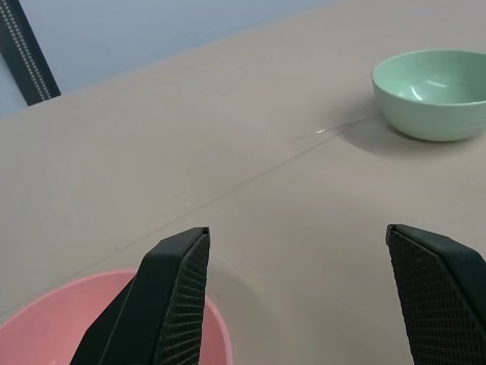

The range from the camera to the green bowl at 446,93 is 42.3cm.
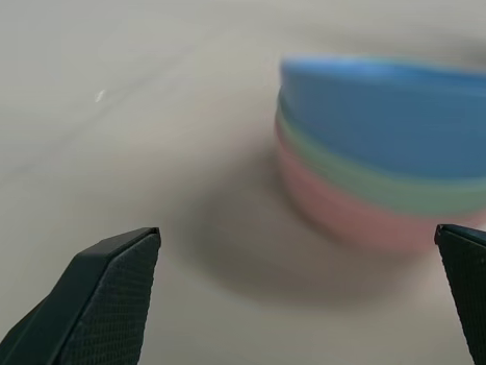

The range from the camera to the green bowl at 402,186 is 17.6cm.
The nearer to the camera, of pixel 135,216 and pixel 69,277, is pixel 69,277.
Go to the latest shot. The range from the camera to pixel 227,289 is 20.0cm.
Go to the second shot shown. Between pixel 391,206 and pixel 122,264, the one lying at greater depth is pixel 391,206.
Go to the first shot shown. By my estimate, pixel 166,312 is 6.4cm from the camera.
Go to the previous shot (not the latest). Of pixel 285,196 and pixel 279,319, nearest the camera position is pixel 279,319.
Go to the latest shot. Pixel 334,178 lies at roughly 19.1cm from the camera.
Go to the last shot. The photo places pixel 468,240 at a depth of 8.6cm.
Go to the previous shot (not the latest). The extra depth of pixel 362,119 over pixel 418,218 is 13.5cm.
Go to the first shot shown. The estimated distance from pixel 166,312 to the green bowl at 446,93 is 43.8cm.
